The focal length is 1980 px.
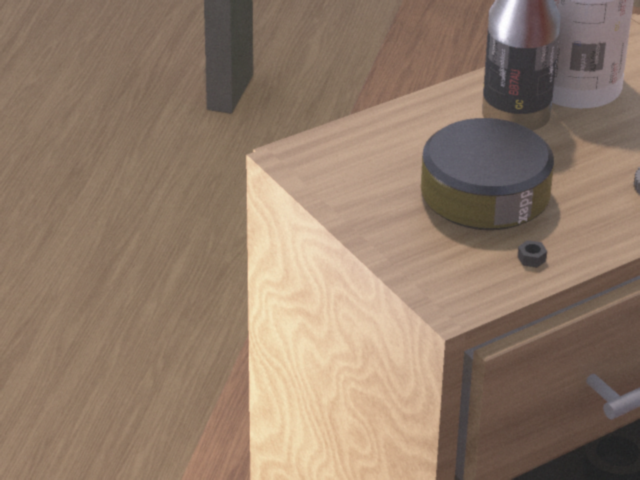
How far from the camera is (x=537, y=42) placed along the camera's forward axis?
1313mm

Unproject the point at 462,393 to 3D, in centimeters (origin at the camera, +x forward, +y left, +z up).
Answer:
(123.6, -8.9, -9.6)

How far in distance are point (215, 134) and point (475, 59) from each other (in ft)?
4.323

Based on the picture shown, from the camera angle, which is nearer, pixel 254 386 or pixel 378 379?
pixel 378 379

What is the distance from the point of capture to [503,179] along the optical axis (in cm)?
125.2

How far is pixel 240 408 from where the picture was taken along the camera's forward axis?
76.29 inches

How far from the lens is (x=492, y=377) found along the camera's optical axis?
3.958 feet

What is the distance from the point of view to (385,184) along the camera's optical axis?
130.6 centimetres

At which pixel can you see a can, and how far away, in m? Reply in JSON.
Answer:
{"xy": [487, 173], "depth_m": 1.257}

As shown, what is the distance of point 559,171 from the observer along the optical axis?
1.320 metres

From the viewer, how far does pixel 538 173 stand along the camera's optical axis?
125.8cm

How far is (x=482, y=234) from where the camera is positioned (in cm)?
126.4

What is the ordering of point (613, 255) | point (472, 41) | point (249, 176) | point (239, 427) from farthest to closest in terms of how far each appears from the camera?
point (472, 41), point (239, 427), point (249, 176), point (613, 255)

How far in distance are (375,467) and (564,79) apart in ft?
0.979

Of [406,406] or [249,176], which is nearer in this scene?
[406,406]

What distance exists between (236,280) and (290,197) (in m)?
2.073

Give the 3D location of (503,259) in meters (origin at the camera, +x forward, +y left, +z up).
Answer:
(1.244, -0.115, -0.012)

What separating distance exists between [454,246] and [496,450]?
0.432 ft
